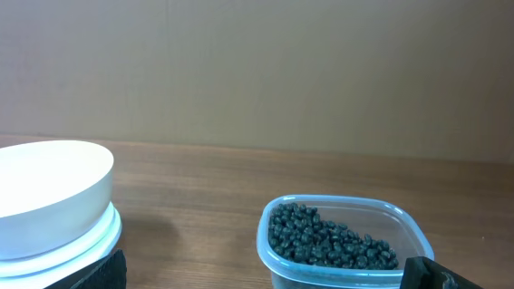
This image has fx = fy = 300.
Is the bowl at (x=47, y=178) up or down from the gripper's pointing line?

Down.

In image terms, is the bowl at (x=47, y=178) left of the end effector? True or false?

True.

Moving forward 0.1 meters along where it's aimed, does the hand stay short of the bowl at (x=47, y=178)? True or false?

True.

